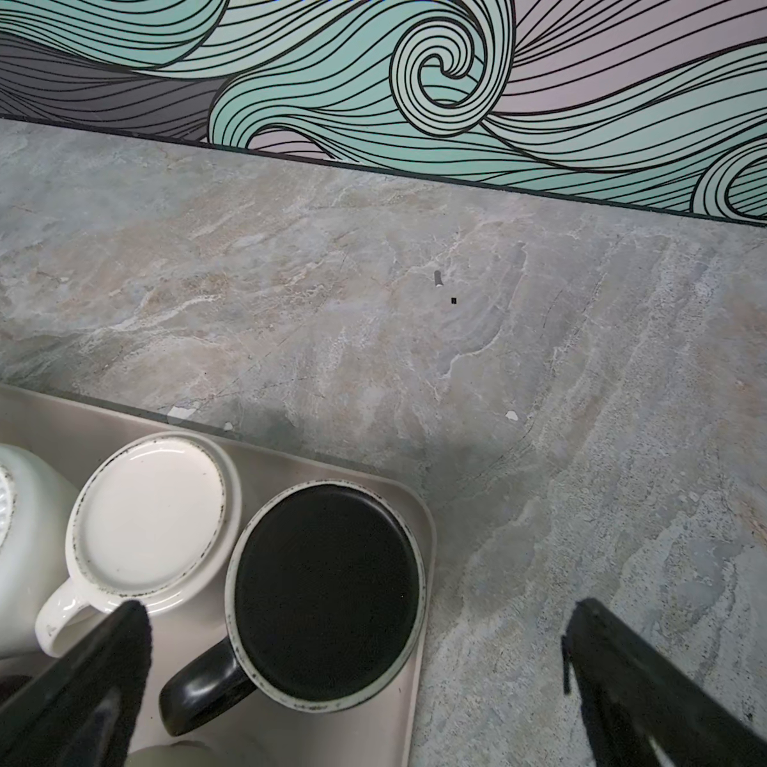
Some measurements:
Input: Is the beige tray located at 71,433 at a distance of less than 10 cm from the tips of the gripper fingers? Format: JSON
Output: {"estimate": false}
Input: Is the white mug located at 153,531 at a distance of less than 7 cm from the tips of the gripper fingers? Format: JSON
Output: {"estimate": false}
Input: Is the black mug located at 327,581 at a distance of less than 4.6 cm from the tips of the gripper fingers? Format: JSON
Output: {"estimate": false}
